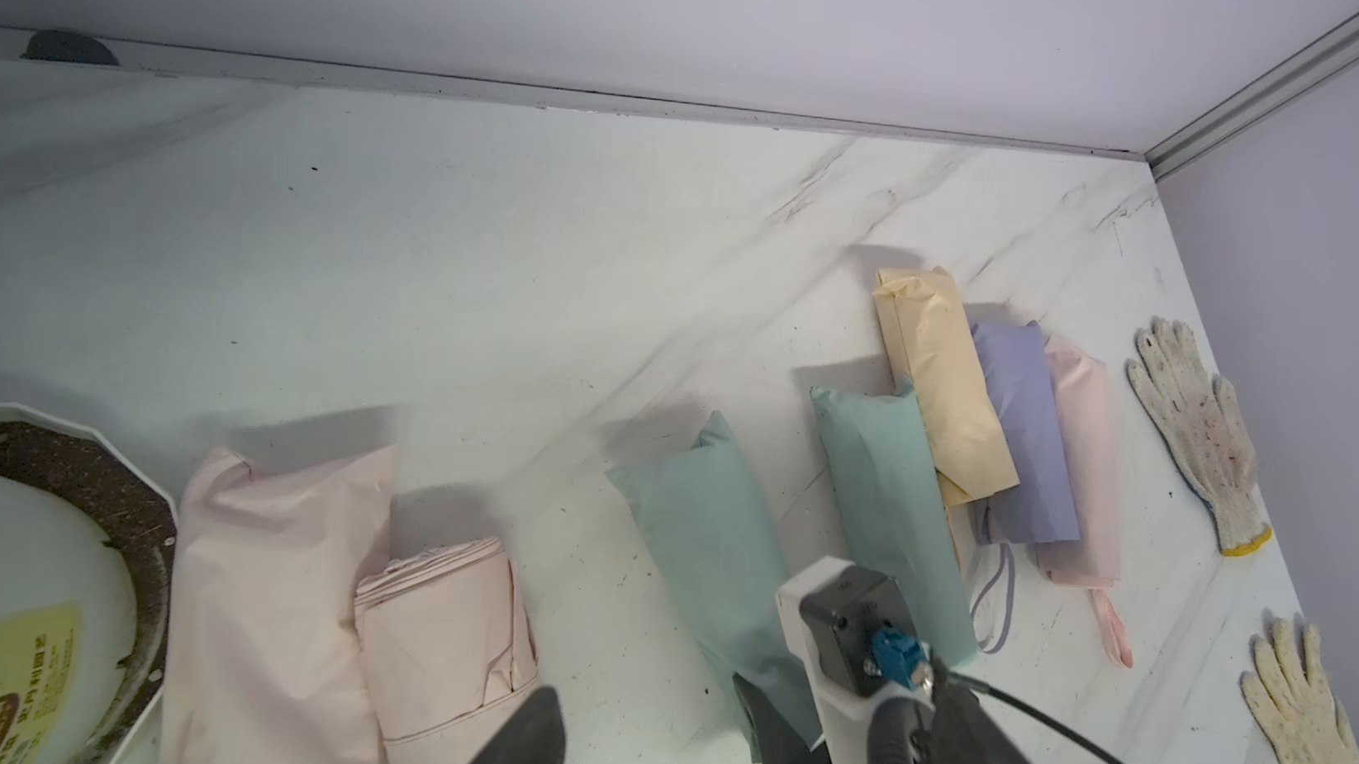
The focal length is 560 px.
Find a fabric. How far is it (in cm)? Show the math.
Pixel: (872, 430)
Edges: (845, 535), (944, 511)
Size in the image = √((944 − 845)² + (535 − 511)²) = 102 px
True size ≈ 6.6 cm
Depth = focal length × true size ÷ size in the image = 560 × 6.6 ÷ 102 = 36.2 cm
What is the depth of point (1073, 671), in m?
0.43
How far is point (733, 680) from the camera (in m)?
0.31
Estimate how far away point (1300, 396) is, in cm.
58.9
